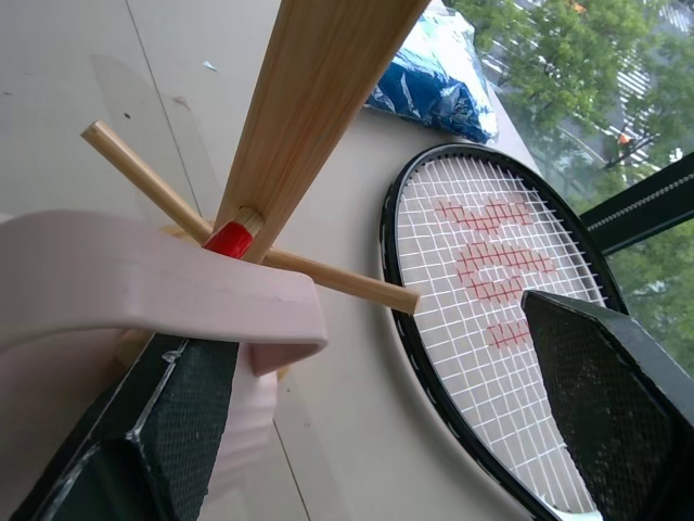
[request] Check whether pixel 439,232 lies at a greater depth than pixel 179,363. Yes or no?
[reply] Yes.
[request] Is the separation between pixel 555,201 and the camera under 700 millimeters? Yes or no?
[reply] Yes.
[request] Quick check: how far is pixel 479,251 from pixel 439,232 in millimeters? Reply in plain English.
[reply] It comes to 40 millimeters.
[request] Does pixel 560,227 appear closer to the camera than pixel 129,320 in this picture? Yes or no?
[reply] No.
[request] Camera-to-pixel 479,251 range in millimeters? Reply in plain English.
[reply] It's roughly 359 millimeters from the lens.
[request] How far back from the lens is pixel 373,233 in millimeters? Reply in plain English.
[reply] I'd say 336 millimeters.
